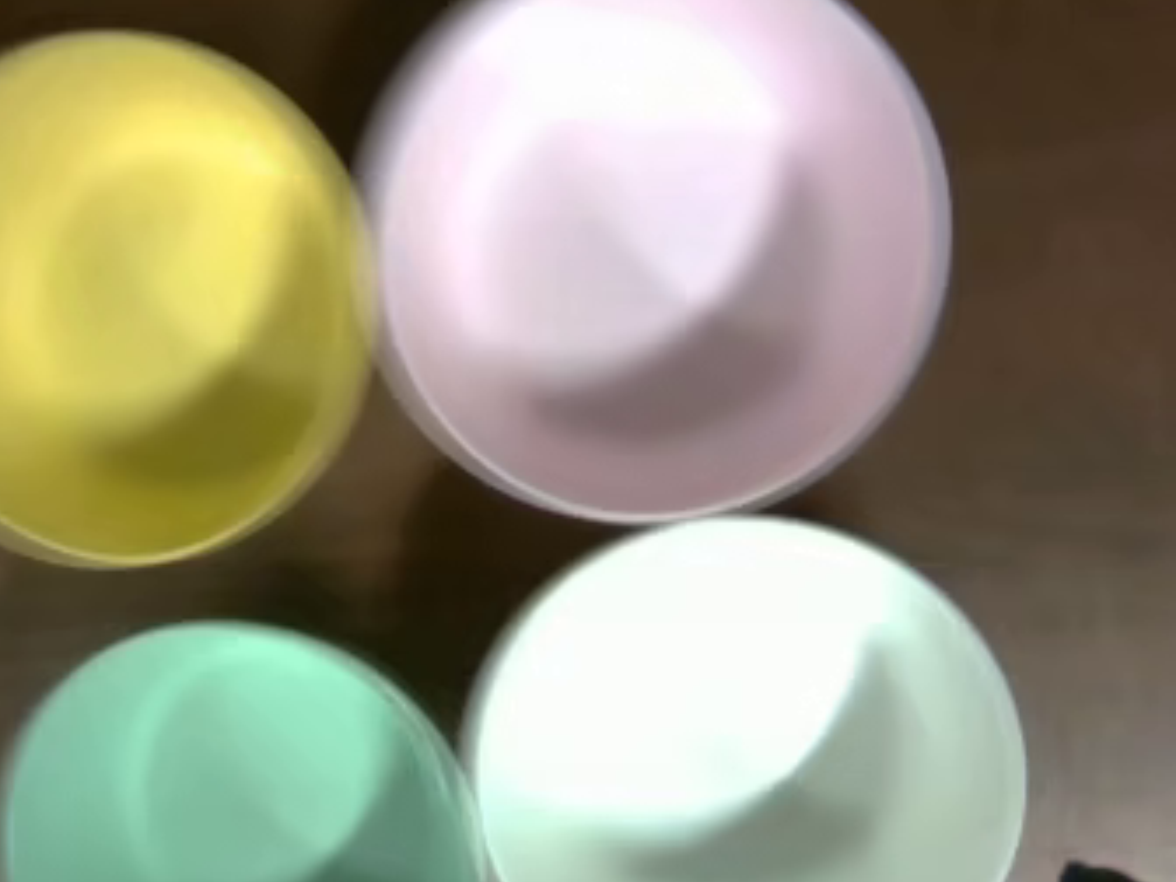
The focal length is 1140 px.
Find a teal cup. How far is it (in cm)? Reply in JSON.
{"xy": [239, 869], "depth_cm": 32.8}
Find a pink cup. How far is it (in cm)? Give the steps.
Pixel: (652, 169)
Endpoints: (379, 258), (946, 197)
Size in pixels = √((946 − 379)² + (258 − 197)²) = 570 px
Real size ≈ 13.7 cm
Depth = focal length × real size / size in pixels = 1140 × 13.7 / 570 = 27.4 cm
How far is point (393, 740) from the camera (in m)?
0.318
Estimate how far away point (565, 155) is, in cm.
29.6
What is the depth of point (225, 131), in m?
0.299
